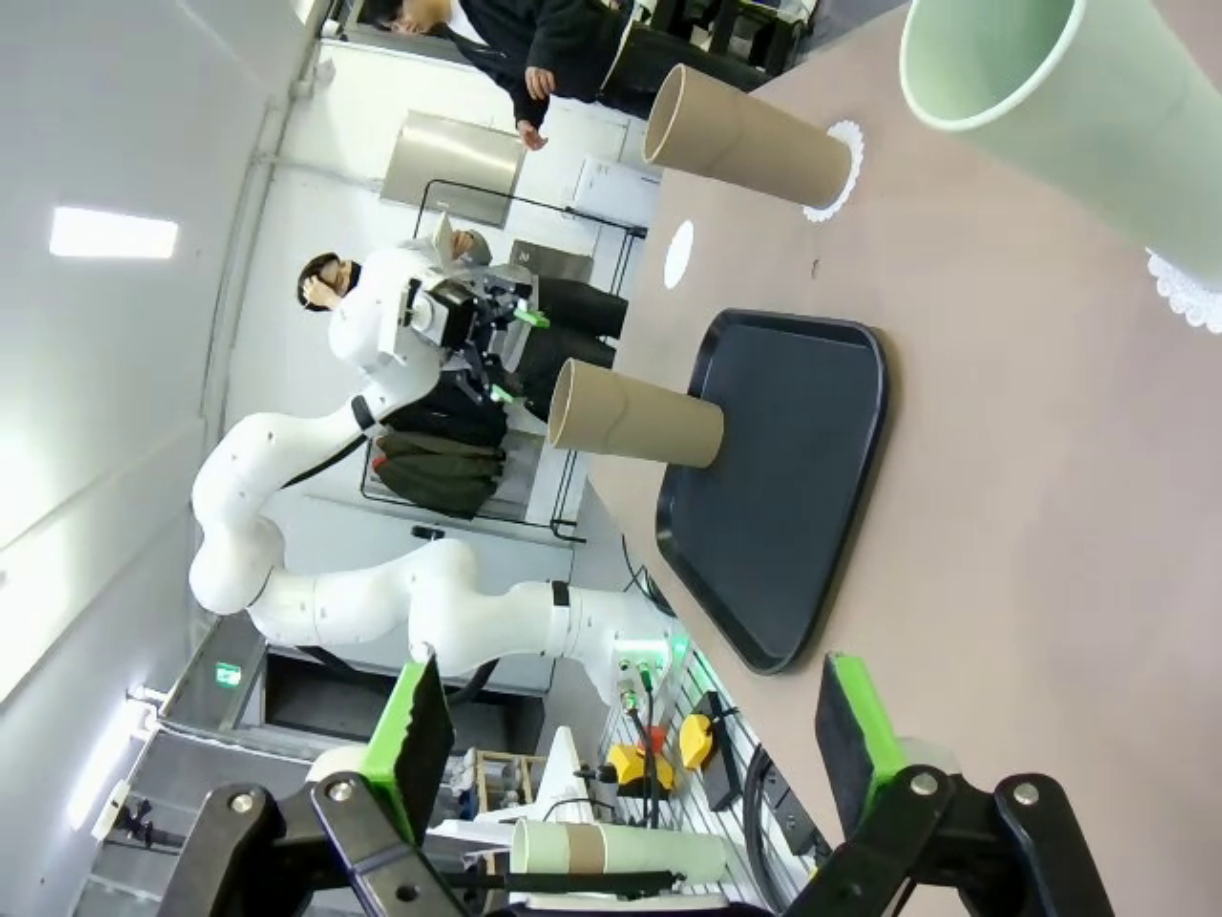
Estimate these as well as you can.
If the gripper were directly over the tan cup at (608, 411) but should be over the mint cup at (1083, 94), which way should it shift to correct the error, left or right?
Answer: right
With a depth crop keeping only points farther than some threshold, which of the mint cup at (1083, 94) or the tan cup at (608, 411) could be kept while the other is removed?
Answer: the tan cup
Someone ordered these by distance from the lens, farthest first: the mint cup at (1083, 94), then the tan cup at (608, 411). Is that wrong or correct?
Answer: wrong
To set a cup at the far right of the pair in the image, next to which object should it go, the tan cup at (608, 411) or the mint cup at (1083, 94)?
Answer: the mint cup
